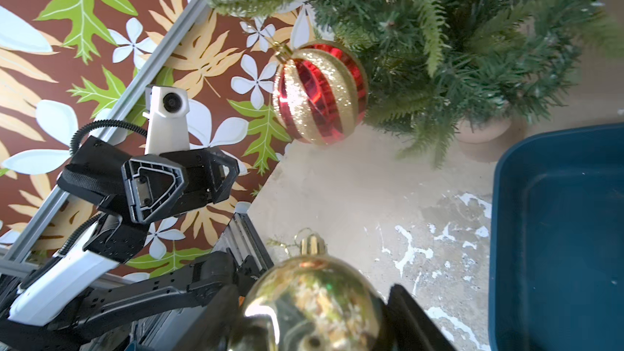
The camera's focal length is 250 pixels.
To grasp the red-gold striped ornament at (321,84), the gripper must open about 7 centimeters.
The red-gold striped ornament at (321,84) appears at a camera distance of 17 centimeters.
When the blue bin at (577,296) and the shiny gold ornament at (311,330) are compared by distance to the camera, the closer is the shiny gold ornament.
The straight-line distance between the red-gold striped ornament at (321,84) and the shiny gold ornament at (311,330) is 13 centimeters.
